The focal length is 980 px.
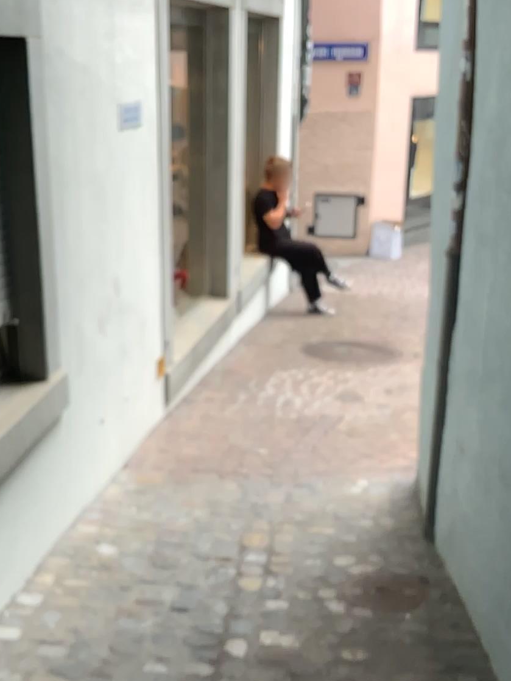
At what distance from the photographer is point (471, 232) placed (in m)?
3.15

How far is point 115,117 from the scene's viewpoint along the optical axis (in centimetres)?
444

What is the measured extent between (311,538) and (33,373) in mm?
1260

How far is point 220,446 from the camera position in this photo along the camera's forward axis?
4887mm

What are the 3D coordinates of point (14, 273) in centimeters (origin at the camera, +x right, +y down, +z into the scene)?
(-84, -23, 342)

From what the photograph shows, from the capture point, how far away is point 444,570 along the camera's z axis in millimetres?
3419

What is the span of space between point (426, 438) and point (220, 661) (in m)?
1.26

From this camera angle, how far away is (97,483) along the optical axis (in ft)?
14.0

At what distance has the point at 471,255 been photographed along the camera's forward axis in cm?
316

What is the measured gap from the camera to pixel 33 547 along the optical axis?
349 cm

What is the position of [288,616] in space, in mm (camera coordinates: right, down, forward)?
(111, 911, 3198)

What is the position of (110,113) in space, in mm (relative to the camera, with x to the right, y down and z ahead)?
(-637, -994, 4358)

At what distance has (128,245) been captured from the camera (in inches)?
187

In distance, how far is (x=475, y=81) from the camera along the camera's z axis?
3058mm
